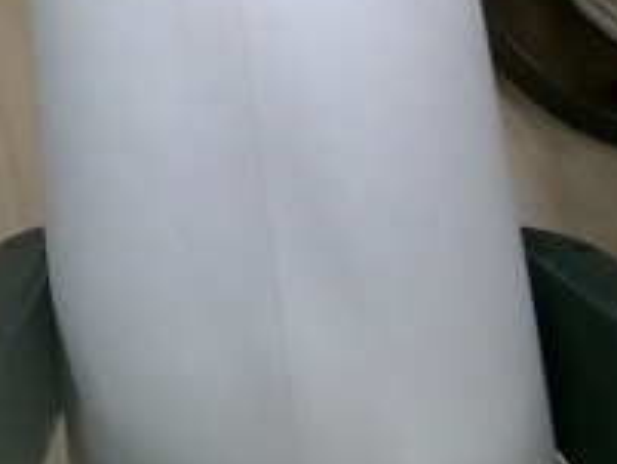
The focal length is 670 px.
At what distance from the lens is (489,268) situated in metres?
0.063

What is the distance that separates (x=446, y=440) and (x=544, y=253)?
0.107 ft

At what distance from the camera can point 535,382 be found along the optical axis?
6.7cm

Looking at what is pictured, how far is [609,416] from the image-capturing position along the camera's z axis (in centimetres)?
6.9

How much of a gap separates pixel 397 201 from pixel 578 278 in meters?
0.029

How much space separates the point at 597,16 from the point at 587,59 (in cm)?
1.2

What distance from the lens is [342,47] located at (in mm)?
56

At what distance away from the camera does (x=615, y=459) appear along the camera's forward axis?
0.068 m

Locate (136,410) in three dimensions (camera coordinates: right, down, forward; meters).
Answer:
(-0.015, 0.016, 0.057)

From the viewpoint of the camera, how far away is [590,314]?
0.236 feet

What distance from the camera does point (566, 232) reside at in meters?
0.178

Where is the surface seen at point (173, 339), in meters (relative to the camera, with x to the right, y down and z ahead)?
(-0.012, 0.009, 0.056)

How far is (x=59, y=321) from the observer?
0.066 m

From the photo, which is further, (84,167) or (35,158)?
(35,158)

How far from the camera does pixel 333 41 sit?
0.056 m

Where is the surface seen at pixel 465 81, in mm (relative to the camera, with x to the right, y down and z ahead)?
(14, -14, 63)

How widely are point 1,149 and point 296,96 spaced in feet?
0.465

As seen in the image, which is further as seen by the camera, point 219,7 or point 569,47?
point 569,47

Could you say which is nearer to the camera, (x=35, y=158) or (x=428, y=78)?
(x=428, y=78)

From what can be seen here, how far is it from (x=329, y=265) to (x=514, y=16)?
15.4 centimetres
